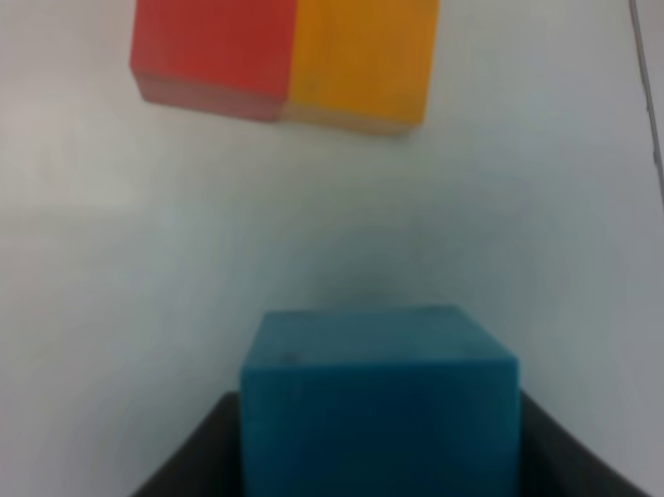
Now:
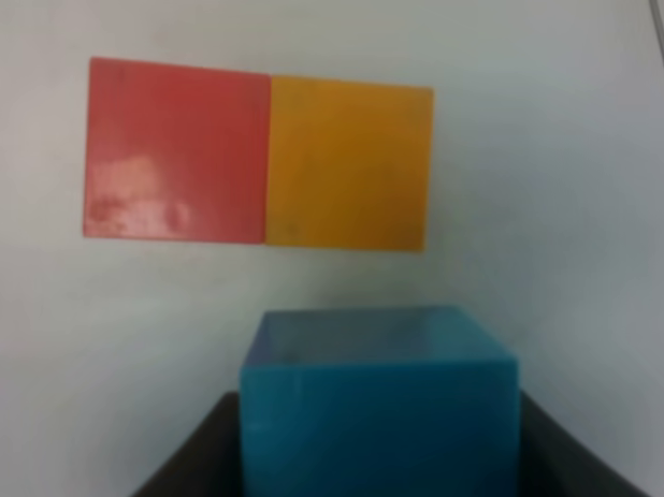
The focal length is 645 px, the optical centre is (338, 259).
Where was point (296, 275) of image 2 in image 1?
[293, 157]
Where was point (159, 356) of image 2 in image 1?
[164, 217]
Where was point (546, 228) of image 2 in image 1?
[514, 140]
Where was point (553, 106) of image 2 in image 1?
[528, 34]
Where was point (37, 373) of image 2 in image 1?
[50, 218]
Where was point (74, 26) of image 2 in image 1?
out of view
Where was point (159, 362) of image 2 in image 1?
[164, 222]
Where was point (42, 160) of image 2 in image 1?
[73, 23]
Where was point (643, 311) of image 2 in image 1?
[591, 223]
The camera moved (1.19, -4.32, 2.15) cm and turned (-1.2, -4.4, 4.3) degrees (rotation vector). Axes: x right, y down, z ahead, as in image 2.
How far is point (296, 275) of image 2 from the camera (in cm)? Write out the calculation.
Match in image 1: (293, 157)
Lens distortion: small
Without the rotation = (293, 157) rotated by (1.2, 4.4, -4.3) degrees = (334, 145)
Disparity in y = 145 - 275 = -130 px
Pixels from centre = 145 - 259 = -114 px
Depth = (focal length * move down - pixels from centre * move ahead) / disparity = (645 * (-4.32) - (-114) * 2.15) / (-130) = (-2786.4 - (-245.1)) / (-130) = -2541.3 / (-130) = 19.5 cm
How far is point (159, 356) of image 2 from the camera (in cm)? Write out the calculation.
Match in image 1: (164, 217)
Lens distortion: small
Without the rotation = (164, 217) rotated by (1.2, 4.4, -4.3) degrees = (213, 215)
Disparity in y = 215 - 356 = -141 px
Pixels from centre = 215 - 259 = -44 px
Depth = (focal length * move down - pixels from centre * move ahead) / disparity = (645 * (-4.32) - (-44) * 2.15) / (-141) = (-2786.4 - (-94.6)) / (-141) = -2691.8 / (-141) = 19.1 cm
